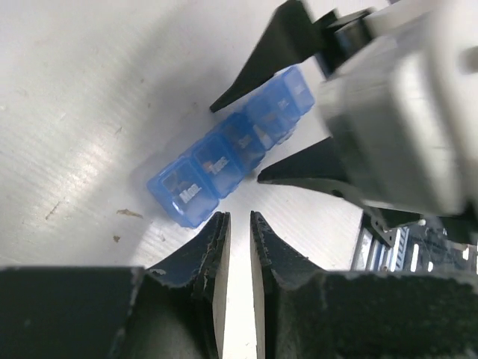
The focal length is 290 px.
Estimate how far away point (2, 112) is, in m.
0.143
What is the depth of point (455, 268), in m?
0.518
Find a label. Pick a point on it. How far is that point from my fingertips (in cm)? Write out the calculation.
Where the fingertips would meet: at (239, 218), depth ≈ 14.9 cm
Label: at (188, 194), depth ≈ 18.1 cm
Ahead = object depth − fingertip depth = 18.1 − 14.9 = 3.2 cm
Right of the fingertips ≈ -3.1 cm
Down from the fingertips ≈ -1.1 cm
Straight-line distance = √(ahead² + right² + down²) = √(3.2² + (-3.1)² + (-1.1)²) = 4.6 cm
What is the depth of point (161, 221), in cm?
18.9
